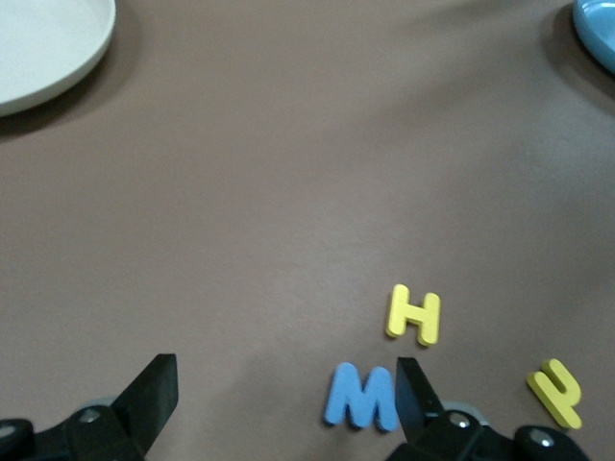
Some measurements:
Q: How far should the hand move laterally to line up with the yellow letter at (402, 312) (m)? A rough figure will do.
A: right by 0.07 meters
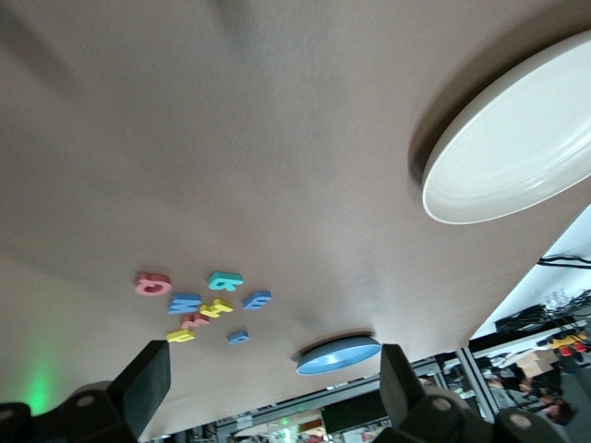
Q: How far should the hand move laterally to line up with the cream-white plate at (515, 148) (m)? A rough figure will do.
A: right by 0.20 meters
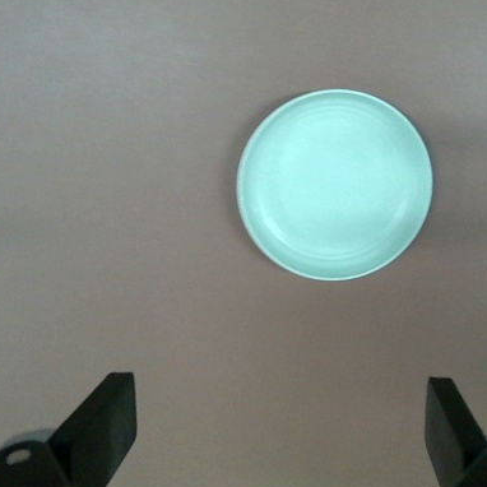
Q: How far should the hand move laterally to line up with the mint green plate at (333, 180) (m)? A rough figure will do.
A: right by 0.03 meters
